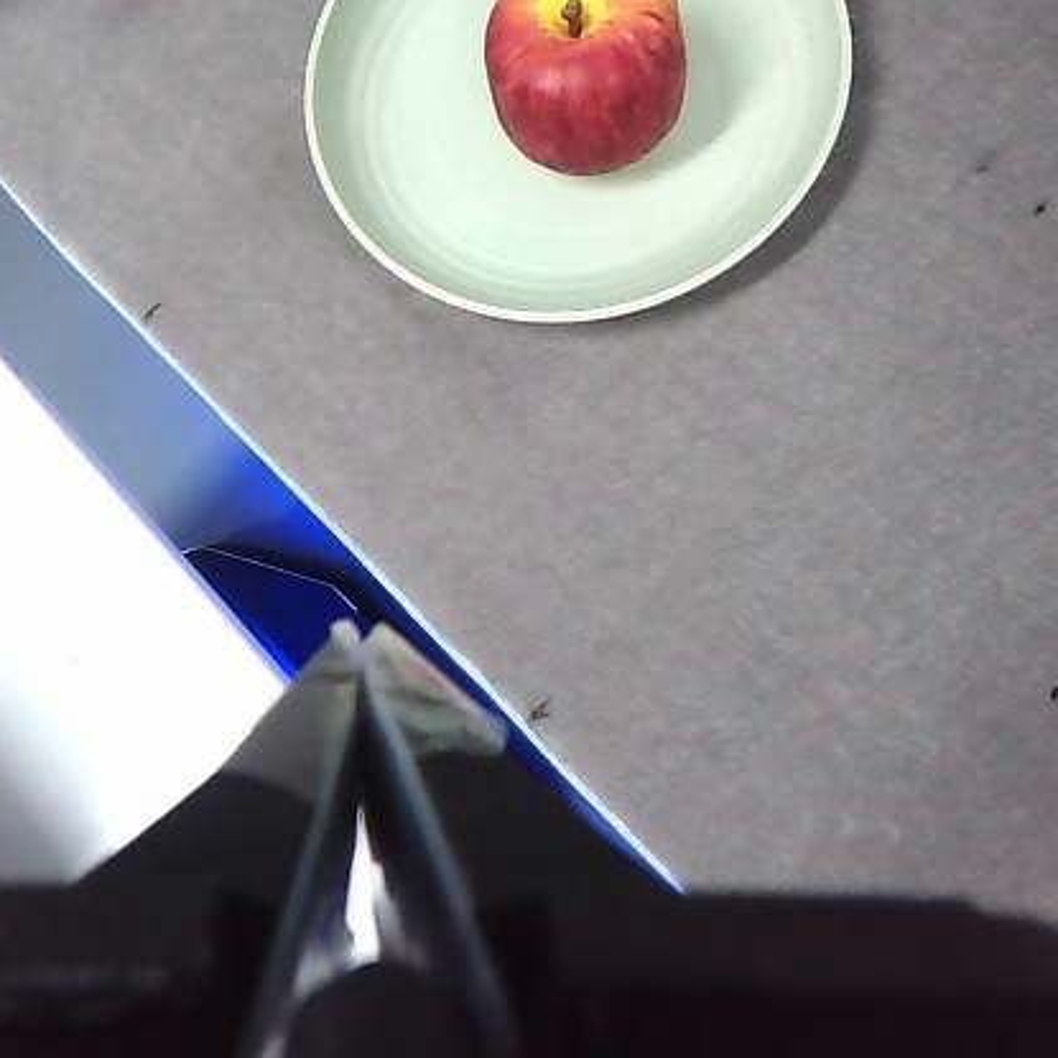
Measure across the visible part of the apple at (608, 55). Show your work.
Actual size ≈ 6.5 cm
Edges: (487, 75), (683, 44)
Size in pixels = √((683 − 487)² + (75 − 44)²) = 198 px
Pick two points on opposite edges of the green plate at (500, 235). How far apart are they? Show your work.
Actual size ≈ 19.8 cm
Edges: (307, 79), (847, 79)
Size in pixels = 847 − 307 = 540 px
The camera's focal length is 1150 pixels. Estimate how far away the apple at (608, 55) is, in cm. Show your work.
Depth = focal length × actual size / size in pixels = 1150 × 6.5 / 198 = 37.8 cm
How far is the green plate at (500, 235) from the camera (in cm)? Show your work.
Depth = focal length × actual size / size in pixels = 1150 × 19.8 / 540 = 42.2 cm
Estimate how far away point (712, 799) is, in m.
0.38
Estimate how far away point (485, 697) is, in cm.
40.5
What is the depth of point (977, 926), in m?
0.06
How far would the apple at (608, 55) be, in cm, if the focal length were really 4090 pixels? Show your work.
Depth = focal length × actual size / size in pixels = 4090 × 6.5 / 198 = 134.3 cm
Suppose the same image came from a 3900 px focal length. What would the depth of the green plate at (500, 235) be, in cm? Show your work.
Depth = focal length × actual size / size in pixels = 3900 × 19.8 / 540 = 143.0 cm
